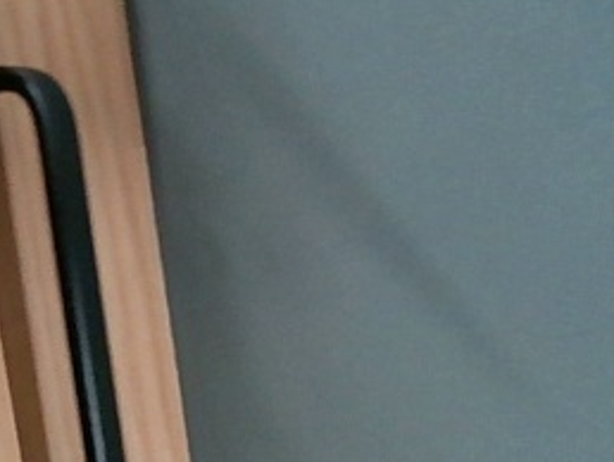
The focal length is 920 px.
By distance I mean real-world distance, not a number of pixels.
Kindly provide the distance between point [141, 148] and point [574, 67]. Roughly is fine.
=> Roughly 16 centimetres.
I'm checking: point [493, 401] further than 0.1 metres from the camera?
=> Yes.
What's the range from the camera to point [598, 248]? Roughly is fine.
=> Roughly 34 centimetres.
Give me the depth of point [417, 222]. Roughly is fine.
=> Roughly 36 centimetres.
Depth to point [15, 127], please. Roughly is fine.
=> Roughly 27 centimetres.
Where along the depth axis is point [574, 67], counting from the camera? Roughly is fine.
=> Roughly 34 centimetres.
